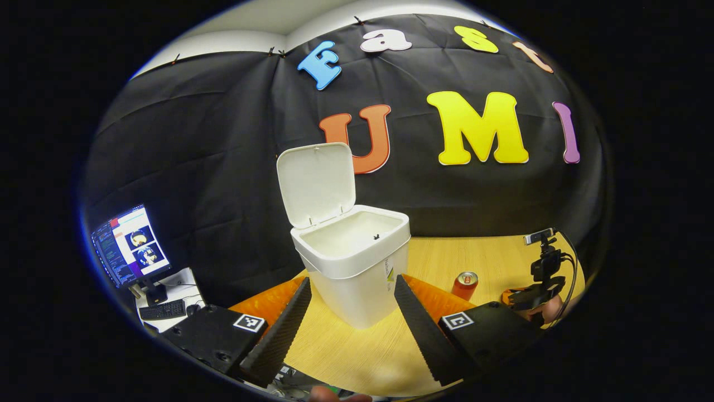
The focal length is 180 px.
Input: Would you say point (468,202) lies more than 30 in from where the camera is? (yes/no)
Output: No.
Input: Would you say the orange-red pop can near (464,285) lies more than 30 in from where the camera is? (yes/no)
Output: No.
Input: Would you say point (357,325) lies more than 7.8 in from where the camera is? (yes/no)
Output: Yes.
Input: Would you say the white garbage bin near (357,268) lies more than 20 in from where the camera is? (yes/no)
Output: No.
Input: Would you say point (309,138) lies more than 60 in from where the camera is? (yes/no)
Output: No.
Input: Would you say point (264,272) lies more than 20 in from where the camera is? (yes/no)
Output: Yes.
